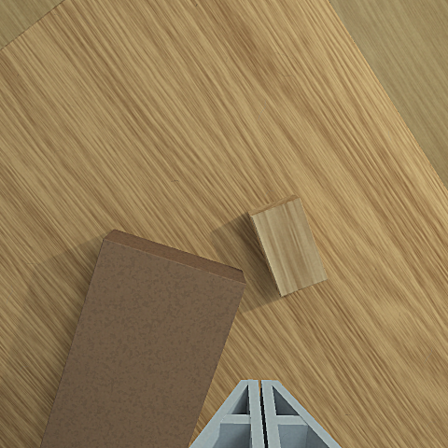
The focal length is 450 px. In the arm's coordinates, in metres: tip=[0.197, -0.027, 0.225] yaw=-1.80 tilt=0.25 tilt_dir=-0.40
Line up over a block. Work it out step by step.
Block: pixel (287, 245)
Spot straight below the gripper: (218, 218)
Gap right in the picture ≈ 0.060 m
Gap up in the picture ≈ -0.019 m
Picture right, in the arm's axes = (cos(yaw), sin(yaw)) = (cos(-1.80), sin(-1.80)) = (-0.227, -0.974)
Picture up, in the arm's axes = (-sin(yaw), cos(yaw)) = (0.974, -0.227)
Move = gap right × picture right + gap up × picture up = 0.060 × (-0.227, -0.974) + (-0.019) × (0.974, -0.227) = (-0.032, -0.054) m
New position = tip + move = (0.197, -0.027) + (-0.032, -0.054) = (0.165, -0.081) m
Distance to move = √((-0.032)² + (-0.054)²) = 0.063 m
Already lined up (within 0.02 m)? 0.063 ≥ 0.02, so no
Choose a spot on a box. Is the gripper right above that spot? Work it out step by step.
Box: pixel (144, 347)
Spot straight below the gripper: (218, 218)
Gap right in the picture ≈ -0.065 m
Gap up in the picture ≈ -0.107 m
Picture right, in the arm's axes = (cos(yaw), sin(yaw)) = (cos(-1.80), sin(-1.80)) = (-0.227, -0.974)
Picture up, in the arm's axes = (-sin(yaw), cos(yaw)) = (0.974, -0.227)
Move = gap right × picture right + gap up × picture up = -0.065 × (-0.227, -0.974) + (-0.107) × (0.974, -0.227) = (-0.089, 0.088) m
New position = tip + move = (0.197, -0.027) + (-0.089, 0.088) = (0.108, 0.061) m
Distance to move = √((-0.089)² + 0.088²) = 0.125 m
Lined up (within 0.02 m)? 0.125 ≥ 0.02, so no
